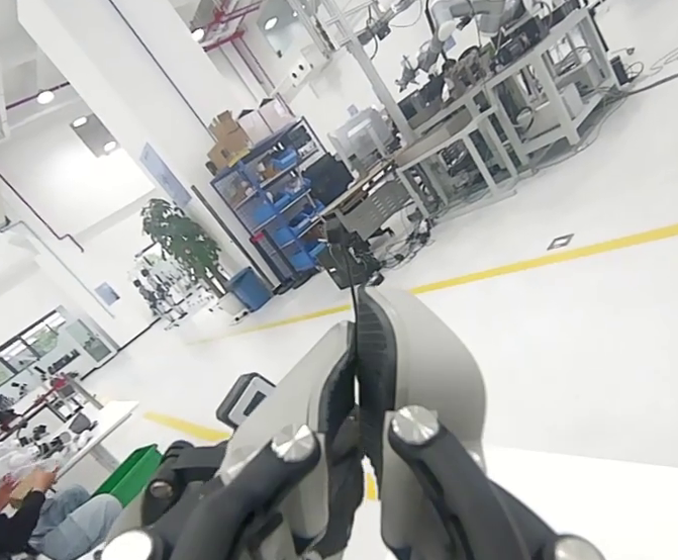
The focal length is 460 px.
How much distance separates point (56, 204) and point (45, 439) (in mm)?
5502

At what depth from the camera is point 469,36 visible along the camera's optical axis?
3901 mm

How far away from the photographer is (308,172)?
493.7 centimetres

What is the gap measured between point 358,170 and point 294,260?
1425mm

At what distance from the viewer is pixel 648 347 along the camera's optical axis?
1.443m

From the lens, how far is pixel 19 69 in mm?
6553

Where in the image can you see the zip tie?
[357, 306]

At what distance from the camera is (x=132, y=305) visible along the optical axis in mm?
6991

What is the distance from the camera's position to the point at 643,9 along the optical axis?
534.1 cm

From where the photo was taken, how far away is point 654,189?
2.284 metres

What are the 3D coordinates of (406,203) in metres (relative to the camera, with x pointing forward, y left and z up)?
(4.373, -0.660, 0.702)

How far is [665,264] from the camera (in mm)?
1743

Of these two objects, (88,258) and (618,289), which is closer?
(618,289)

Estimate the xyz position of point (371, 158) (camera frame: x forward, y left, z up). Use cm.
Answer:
(438.7, -32.1, 112.8)

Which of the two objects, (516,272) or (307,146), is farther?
(307,146)

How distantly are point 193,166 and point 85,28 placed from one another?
1.670 m

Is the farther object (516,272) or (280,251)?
(280,251)

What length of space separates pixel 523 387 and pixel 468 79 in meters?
3.072
